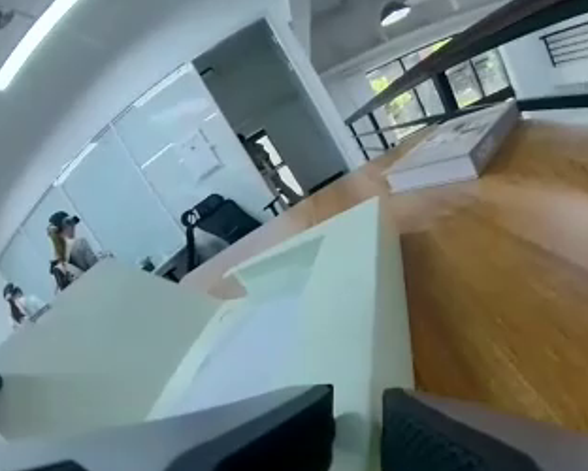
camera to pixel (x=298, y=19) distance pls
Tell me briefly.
8.2 feet from the camera.
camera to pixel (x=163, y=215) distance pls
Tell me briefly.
10.3 feet from the camera.
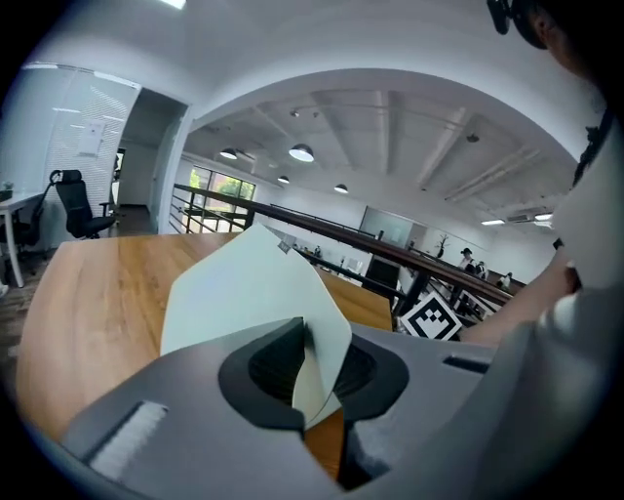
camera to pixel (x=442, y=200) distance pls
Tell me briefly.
14.9 feet from the camera.
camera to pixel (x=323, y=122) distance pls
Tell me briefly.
10.3 feet from the camera.
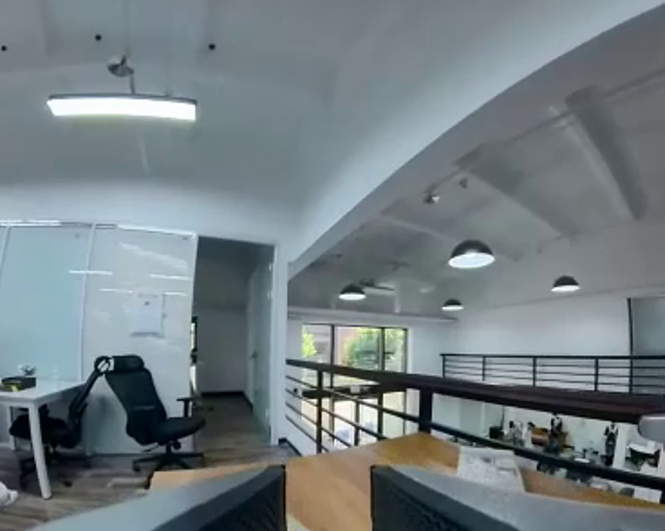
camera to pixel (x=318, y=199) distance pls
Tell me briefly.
9.0 feet from the camera.
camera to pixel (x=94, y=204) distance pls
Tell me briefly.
7.8 feet from the camera.
